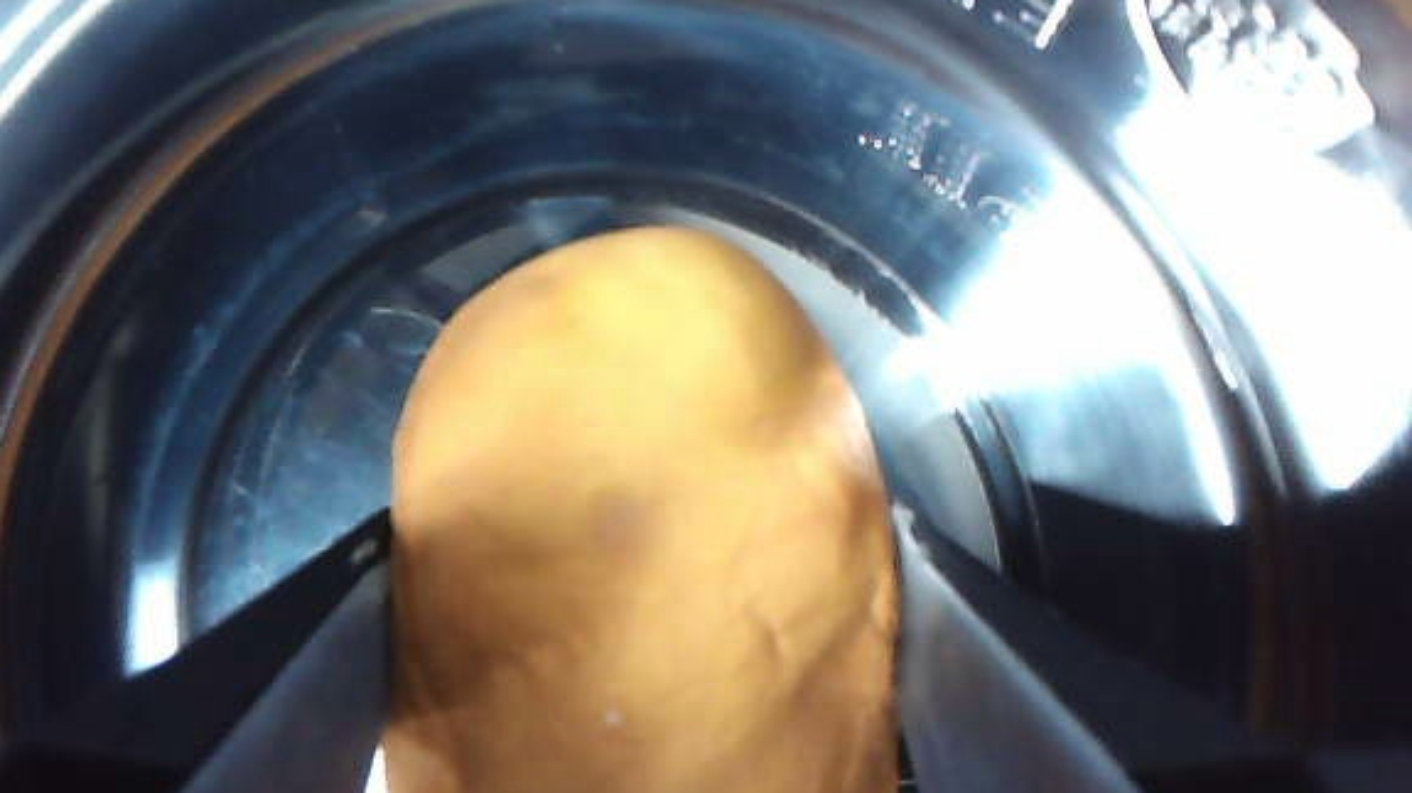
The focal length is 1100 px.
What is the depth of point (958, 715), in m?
0.108
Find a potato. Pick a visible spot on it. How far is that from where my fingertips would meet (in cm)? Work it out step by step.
Where the fingertips would meet: pixel (644, 539), depth ≈ 13.4 cm
Potato: pixel (644, 592), depth ≈ 10.4 cm
Forward = object depth - fingertip depth = 10.4 - 13.4 = -3.0 cm
Right of the fingertips ≈ 0.0 cm
Down from the fingertips ≈ -0.1 cm
Straight-line distance = √(forward² + right² + down²) = √((-3.0)² + 0.0² + (-0.1)²) = 3.0 cm
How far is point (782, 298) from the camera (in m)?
0.122
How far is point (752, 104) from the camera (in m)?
0.142
